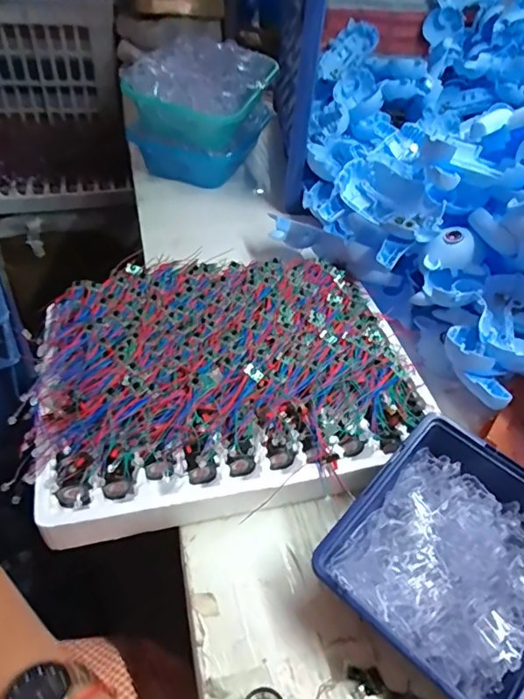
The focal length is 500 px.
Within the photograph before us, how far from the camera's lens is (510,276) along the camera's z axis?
0.502m

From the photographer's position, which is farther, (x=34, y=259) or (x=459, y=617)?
(x=34, y=259)

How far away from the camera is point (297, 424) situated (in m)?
0.436

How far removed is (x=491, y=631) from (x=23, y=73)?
1290mm

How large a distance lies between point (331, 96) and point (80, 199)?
21.09 inches

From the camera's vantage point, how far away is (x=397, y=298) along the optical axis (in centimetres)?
58.7

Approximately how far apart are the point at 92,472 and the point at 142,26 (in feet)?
3.139

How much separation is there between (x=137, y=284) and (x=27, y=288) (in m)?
0.759

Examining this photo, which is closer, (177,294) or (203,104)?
(177,294)

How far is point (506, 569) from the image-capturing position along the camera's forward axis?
0.346 metres

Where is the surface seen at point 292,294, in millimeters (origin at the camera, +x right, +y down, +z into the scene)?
(33, -59, 537)

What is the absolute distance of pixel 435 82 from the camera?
850 mm

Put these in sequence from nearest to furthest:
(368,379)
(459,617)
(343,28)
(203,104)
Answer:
(459,617) < (368,379) < (203,104) < (343,28)

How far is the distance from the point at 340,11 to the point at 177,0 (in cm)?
37.0

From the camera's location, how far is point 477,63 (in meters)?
0.827

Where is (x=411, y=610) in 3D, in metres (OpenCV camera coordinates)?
(0.101, 0.176, 0.336)

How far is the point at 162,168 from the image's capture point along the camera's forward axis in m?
0.805

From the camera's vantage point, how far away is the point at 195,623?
1.152ft

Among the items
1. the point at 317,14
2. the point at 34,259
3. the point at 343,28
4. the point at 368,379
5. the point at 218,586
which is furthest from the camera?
the point at 34,259

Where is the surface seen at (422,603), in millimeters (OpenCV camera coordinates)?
(110, 173, 340)

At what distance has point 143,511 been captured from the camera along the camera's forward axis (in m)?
0.367

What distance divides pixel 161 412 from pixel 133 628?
210 mm

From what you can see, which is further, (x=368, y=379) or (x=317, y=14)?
(x=317, y=14)
